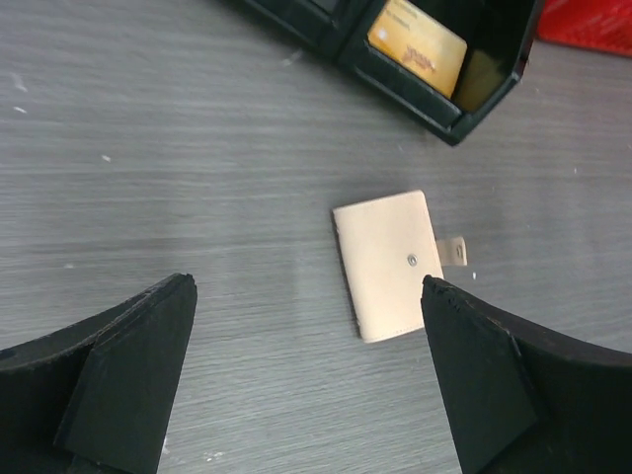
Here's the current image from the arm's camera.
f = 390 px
Operator: How far from the surface at (490, 122) is the surface at (205, 86)?
(a) 0.066 m (b) 0.259 m (c) 0.131 m (d) 0.033 m
Robot: b
Operator: Tell which is farther away: the surface at (193, 102) or the surface at (490, 122).
(a) the surface at (490, 122) (b) the surface at (193, 102)
Robot: a
Operator: What is the true 3D distance from the surface at (193, 102) to the surface at (251, 315)?
(a) 0.079 m (b) 0.313 m (c) 0.157 m (d) 0.040 m
Robot: c
